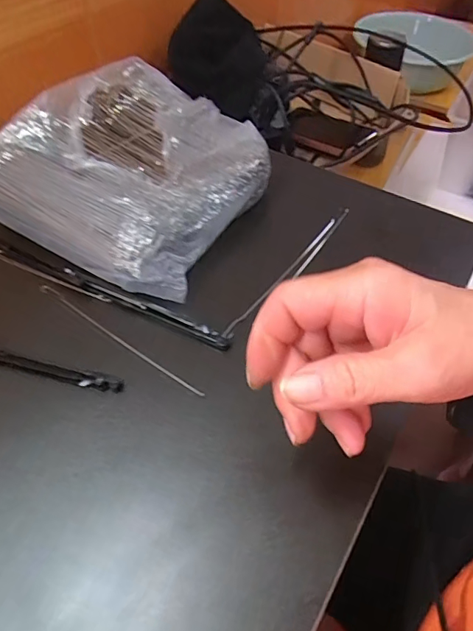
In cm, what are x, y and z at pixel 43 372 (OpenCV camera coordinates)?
(-13.0, 3.9, 32.5)

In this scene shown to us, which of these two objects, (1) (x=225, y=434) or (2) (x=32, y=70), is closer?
(1) (x=225, y=434)

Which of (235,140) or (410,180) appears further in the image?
(410,180)

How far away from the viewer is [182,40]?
0.599m

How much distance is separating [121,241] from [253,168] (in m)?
0.137

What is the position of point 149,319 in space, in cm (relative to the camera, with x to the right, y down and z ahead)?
(-6.3, 0.3, 34.9)

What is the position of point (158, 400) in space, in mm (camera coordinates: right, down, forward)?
(-50, 56, 306)

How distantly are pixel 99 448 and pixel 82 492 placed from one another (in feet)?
0.088

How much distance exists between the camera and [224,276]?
1.811 ft

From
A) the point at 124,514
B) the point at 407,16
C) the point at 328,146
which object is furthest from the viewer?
the point at 407,16

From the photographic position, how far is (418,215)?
1.452 feet

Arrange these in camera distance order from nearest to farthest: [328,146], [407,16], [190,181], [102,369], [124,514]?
[124,514], [102,369], [190,181], [328,146], [407,16]

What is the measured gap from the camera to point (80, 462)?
27.9cm

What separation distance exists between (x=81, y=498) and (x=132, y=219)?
19.5 cm

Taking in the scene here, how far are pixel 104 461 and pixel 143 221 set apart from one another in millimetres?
172

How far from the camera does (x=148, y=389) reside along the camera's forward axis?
31.2cm

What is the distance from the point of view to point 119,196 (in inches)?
14.23

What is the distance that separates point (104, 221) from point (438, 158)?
673mm

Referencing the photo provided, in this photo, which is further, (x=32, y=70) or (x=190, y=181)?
(x=32, y=70)

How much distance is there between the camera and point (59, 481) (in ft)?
0.890

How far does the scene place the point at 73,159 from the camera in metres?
0.387

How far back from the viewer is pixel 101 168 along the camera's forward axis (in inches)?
15.04

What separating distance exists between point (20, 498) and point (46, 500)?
1.4cm
